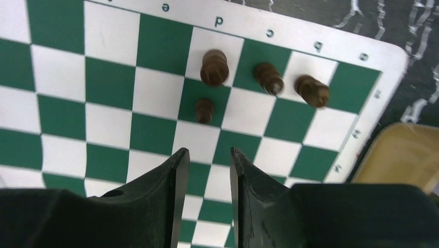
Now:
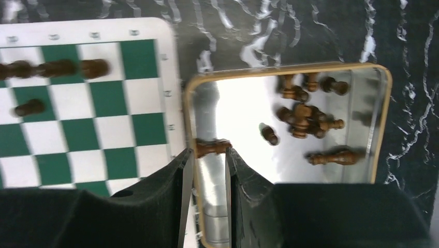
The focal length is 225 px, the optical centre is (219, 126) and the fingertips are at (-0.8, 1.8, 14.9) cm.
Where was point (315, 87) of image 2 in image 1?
out of view
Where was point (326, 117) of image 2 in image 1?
out of view
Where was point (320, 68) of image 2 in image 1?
out of view
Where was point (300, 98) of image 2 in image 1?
out of view
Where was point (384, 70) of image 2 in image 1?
out of view
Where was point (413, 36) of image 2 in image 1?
out of view
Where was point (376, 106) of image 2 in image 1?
out of view
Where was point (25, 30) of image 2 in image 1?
[238, 13]
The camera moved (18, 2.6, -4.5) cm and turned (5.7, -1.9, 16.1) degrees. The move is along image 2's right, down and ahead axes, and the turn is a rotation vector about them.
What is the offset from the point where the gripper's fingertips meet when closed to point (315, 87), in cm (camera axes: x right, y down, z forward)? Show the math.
Same point in image 1: out of view, so can't triangulate
Depth by eye ≈ 23.0 cm
Right of the camera = (x − centre x) × depth ÷ focal length = (315 − 219) × 23.0 ÷ 225 = 9.8 cm
Down from the camera = (y − centre y) × depth ÷ focal length = (87 − 126) × 23.0 ÷ 225 = -4.0 cm
Offset = (right, down, depth) − fingertips = (9.8, -4.0, 23.0) − (-0.8, 1.8, 14.9) = (10.6, -5.8, 8.1) cm
Between the fingers? no
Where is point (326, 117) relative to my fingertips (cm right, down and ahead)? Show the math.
Same point in image 1: out of view, so can't triangulate
Depth by eye ≈ 23.0 cm
Right of the camera = (x − centre x) × depth ÷ focal length = (326 − 219) × 23.0 ÷ 225 = 10.9 cm
Down from the camera = (y − centre y) × depth ÷ focal length = (117 − 126) × 23.0 ÷ 225 = -0.9 cm
Offset = (right, down, depth) − fingertips = (10.9, -0.9, 23.0) − (-0.8, 1.8, 14.9) = (11.7, -2.7, 8.1) cm
Between the fingers? no
